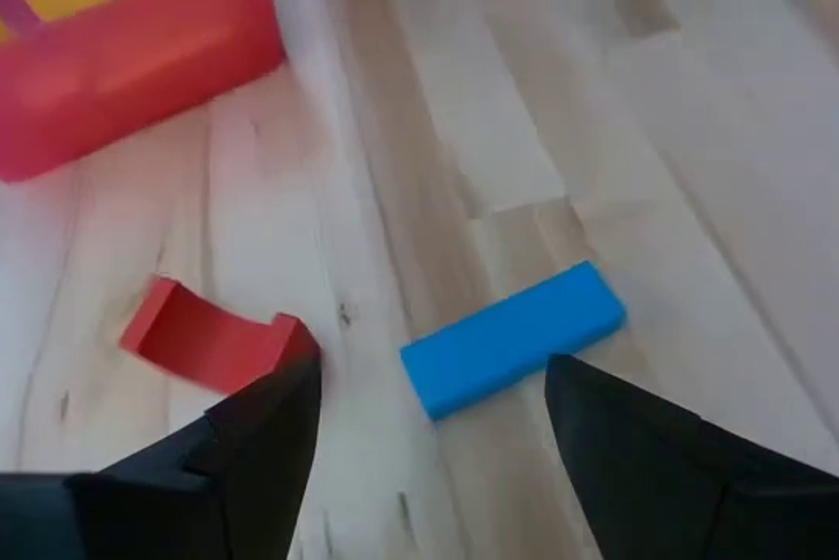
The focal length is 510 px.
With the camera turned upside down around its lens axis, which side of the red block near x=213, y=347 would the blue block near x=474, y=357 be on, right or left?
Left
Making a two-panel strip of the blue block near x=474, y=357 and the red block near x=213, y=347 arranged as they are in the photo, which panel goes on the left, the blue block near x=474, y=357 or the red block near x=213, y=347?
The red block
